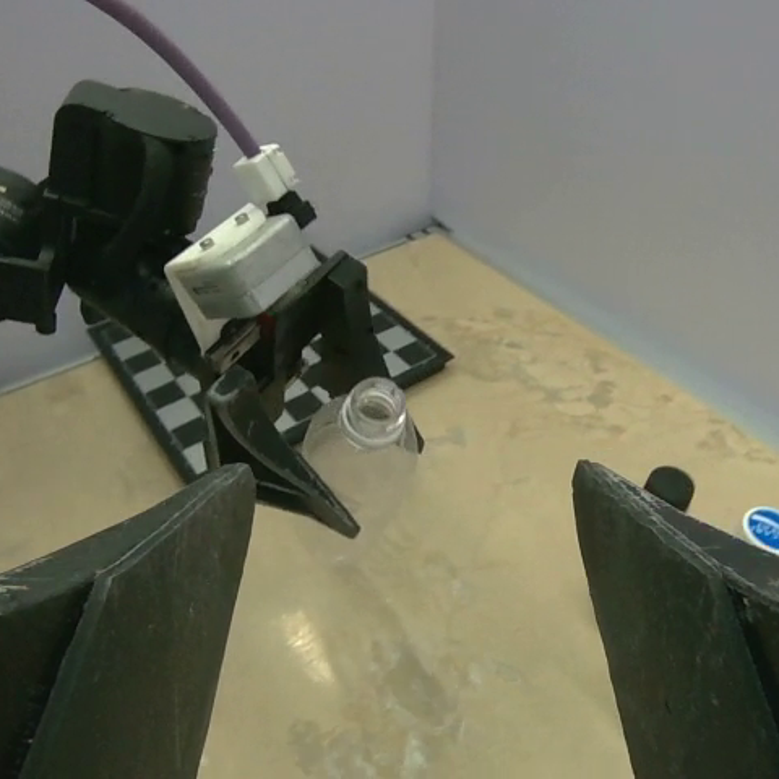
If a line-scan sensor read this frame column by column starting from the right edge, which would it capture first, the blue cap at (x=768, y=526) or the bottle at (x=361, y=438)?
the blue cap
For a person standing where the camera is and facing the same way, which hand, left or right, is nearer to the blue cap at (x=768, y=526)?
right
